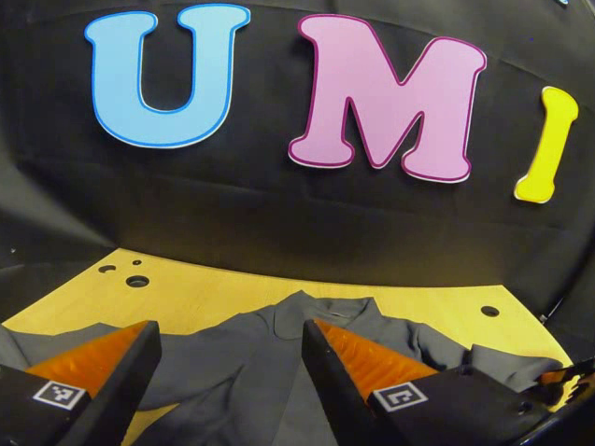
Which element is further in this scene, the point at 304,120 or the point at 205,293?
the point at 205,293

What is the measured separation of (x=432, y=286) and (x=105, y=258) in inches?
32.96

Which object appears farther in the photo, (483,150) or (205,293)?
(205,293)

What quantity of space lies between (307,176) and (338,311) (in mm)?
306

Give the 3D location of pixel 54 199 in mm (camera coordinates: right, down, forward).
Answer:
(-610, -53, 574)

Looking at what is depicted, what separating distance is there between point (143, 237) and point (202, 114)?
38.8 cm

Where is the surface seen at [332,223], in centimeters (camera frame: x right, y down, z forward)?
(7.0, 0.2, 59.4)

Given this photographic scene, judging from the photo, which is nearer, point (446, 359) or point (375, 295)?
point (446, 359)

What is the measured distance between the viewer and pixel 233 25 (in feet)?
1.276

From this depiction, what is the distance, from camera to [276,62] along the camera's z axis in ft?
1.397

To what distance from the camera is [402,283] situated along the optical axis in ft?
2.243

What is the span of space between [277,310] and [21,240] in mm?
692

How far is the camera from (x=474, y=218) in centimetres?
57.7

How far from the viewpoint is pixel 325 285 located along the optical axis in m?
0.691

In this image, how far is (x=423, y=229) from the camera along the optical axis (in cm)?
59.7

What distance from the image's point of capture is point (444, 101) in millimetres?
448

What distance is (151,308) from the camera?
1.702ft
